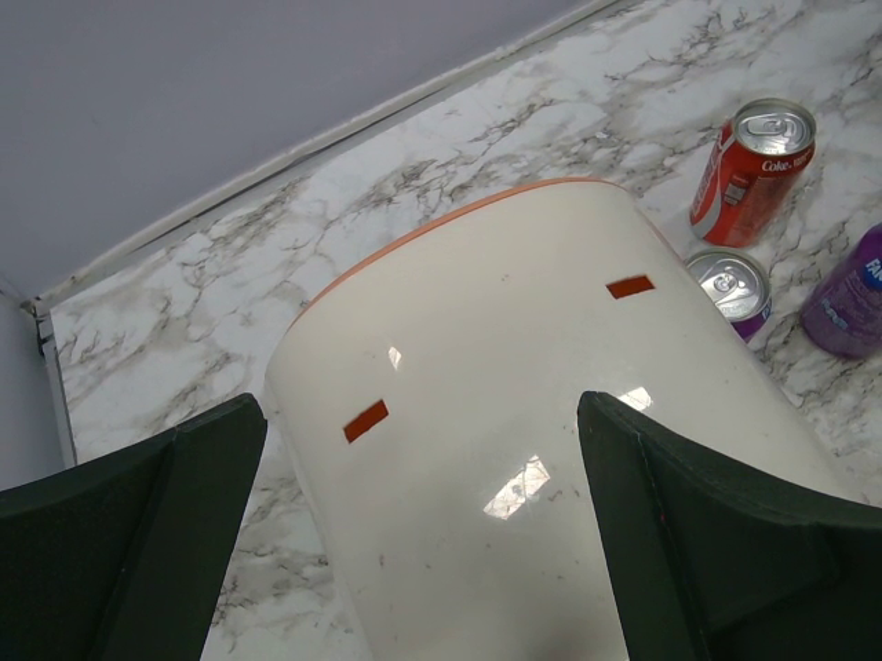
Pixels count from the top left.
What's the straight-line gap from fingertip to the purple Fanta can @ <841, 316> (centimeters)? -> Close to 36.8 centimeters.
